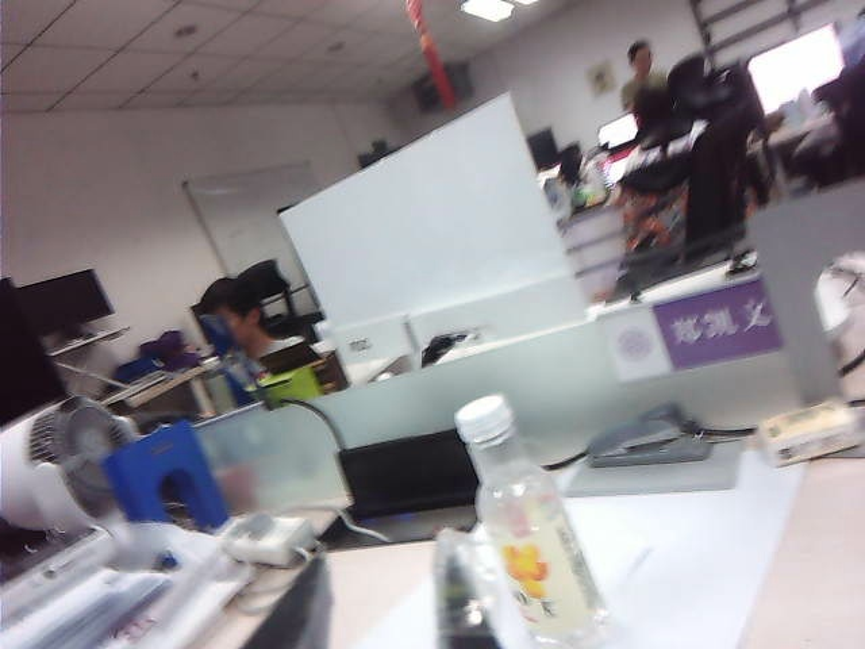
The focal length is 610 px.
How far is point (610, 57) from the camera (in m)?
5.404
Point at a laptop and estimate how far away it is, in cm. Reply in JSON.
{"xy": [412, 486], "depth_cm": 84.1}
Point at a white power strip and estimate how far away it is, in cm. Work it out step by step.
Location: (265, 540)
Edges: (265, 564), (270, 516)
Size in the image = √((270 - 265)² + (564 - 516)²) = 48 px
Actual size ≈ 6.2 cm
Distance = focal length × actual size / size in the image = 610 × 6.2 / 48 = 78.8 cm
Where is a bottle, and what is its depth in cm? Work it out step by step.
Location: (521, 510)
Edges: (492, 541), (563, 509)
Size in the image = √((563 - 492)² + (541 - 509)²) = 78 px
Actual size ≈ 5.8 cm
Distance = focal length × actual size / size in the image = 610 × 5.8 / 78 = 45.4 cm
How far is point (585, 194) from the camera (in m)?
3.960
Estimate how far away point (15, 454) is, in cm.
98.0
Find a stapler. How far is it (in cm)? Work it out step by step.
Location: (658, 438)
Edges: (647, 413), (650, 464)
Size in the image = √((650 - 647)² + (464 - 413)²) = 51 px
Actual size ≈ 5.7 cm
Distance = focal length × actual size / size in the image = 610 × 5.7 / 51 = 68.2 cm
